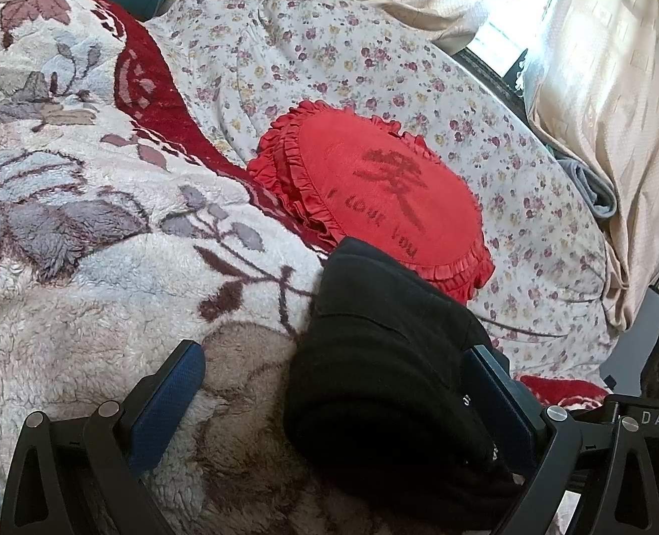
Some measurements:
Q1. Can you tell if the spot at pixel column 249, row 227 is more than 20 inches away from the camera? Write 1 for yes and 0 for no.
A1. 0

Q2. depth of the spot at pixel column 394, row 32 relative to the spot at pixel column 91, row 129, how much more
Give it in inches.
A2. 15.3 inches.

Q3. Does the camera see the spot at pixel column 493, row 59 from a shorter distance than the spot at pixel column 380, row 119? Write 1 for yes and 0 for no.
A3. 0

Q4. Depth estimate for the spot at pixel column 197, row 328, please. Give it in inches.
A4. 4.9 inches.

